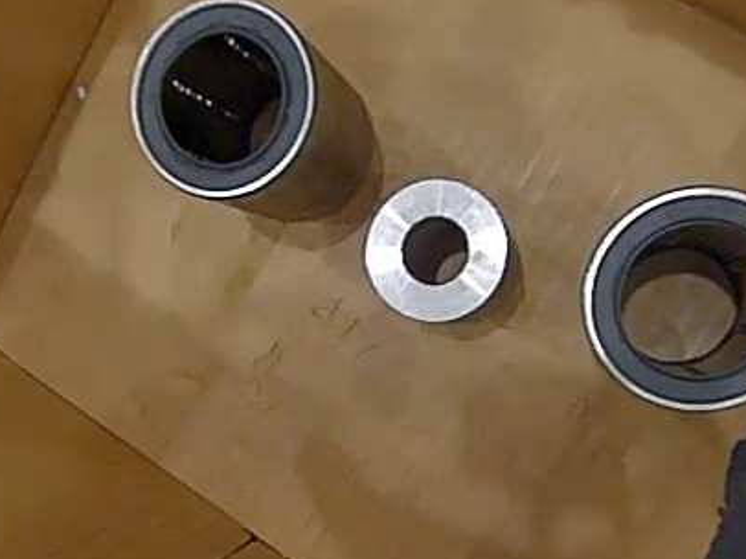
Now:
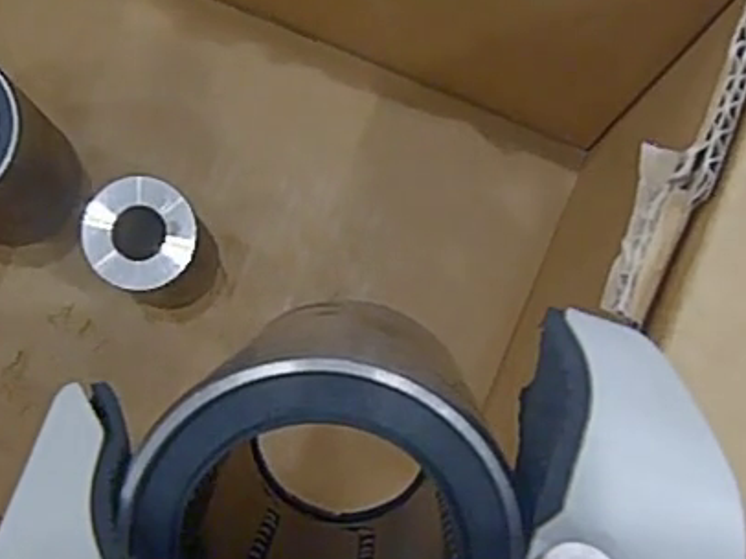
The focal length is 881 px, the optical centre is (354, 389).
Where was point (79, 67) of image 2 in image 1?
[391, 15]
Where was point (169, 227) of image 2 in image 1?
[473, 248]
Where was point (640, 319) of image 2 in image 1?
out of view
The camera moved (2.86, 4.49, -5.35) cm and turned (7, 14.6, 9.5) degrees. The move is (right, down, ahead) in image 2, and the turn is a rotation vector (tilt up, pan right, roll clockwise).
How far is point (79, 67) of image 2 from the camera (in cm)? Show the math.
In image 1: (391, 15)
Lens distortion: small
Without the rotation = (391, 15) rotated by (-7, -14.6, -9.5) degrees = (114, 145)
Disparity in y = 145 − 67 = 78 px
Pixels from centre = 145 − 389 = -244 px
Depth = (focal length × move down − pixels from centre × move ahead) / disparity = (881 × 4.49 − (-244) × (-5.35)) / 78 = (3955.69 − 1305.4) / 78 = 2650.29 / 78 = 34.0 cm
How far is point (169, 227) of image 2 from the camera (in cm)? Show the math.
In image 1: (473, 248)
Lens distortion: small
Without the rotation = (473, 248) rotated by (-7, -14.6, -9.5) degrees = (232, 358)
Disparity in y = 358 − 227 = 131 px
Pixels from centre = 358 − 389 = -31 px
Depth = (focal length × move down − pixels from centre × move ahead) / disparity = (881 × 4.49 − (-31) × (-5.35)) / 131 = (3955.69 − 165.85) / 131 = 3789.84 / 131 = 28.9 cm
